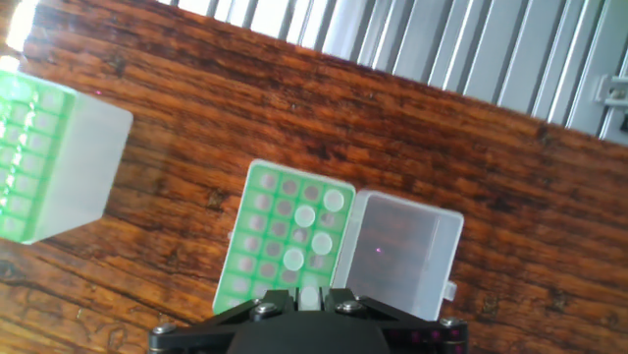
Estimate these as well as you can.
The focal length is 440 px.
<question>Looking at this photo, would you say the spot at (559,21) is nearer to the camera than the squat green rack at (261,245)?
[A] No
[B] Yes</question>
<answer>A</answer>
